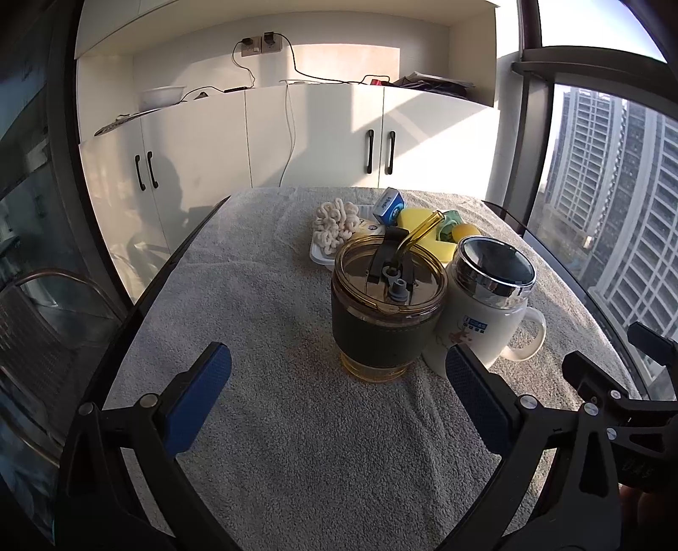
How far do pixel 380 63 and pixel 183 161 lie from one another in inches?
33.49

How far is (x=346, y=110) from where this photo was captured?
0.61m

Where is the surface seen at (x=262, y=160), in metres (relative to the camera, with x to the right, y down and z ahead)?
(-0.213, -0.318, 0.688)

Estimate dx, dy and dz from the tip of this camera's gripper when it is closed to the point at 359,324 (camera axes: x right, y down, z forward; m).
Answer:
(0.016, 0.002, 0.043)

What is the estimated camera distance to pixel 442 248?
0.33m

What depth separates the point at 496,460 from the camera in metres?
0.15

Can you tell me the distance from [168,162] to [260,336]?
0.73 meters

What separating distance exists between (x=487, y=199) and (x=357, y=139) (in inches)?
18.94

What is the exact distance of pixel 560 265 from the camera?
400 millimetres

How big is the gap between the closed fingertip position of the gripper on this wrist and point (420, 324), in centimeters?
6.8

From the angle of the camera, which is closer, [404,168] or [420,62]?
[404,168]

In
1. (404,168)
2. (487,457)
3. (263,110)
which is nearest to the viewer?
(487,457)

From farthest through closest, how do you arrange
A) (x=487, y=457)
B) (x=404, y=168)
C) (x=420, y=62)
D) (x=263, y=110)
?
(x=420, y=62) > (x=404, y=168) > (x=263, y=110) > (x=487, y=457)

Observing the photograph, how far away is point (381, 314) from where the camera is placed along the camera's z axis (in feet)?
0.53

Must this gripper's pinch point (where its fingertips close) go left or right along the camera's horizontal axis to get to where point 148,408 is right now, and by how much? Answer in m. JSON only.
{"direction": "left", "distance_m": 0.055}

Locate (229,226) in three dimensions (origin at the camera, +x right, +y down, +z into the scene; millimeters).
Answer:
(-208, -86, 475)

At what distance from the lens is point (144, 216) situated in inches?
29.85

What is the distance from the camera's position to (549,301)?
12.04 inches

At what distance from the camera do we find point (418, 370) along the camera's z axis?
0.23 meters

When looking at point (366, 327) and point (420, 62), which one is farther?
point (420, 62)

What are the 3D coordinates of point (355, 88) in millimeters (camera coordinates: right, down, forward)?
(51, -488, 576)

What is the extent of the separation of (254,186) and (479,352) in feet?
2.40

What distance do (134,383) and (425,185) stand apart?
82.4 centimetres

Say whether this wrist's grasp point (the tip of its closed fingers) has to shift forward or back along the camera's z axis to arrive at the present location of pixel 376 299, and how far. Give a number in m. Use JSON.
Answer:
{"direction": "forward", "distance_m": 0.033}

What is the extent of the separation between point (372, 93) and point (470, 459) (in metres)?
0.77

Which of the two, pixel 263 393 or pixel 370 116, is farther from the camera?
pixel 370 116

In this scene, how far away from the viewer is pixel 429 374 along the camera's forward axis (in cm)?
22.9
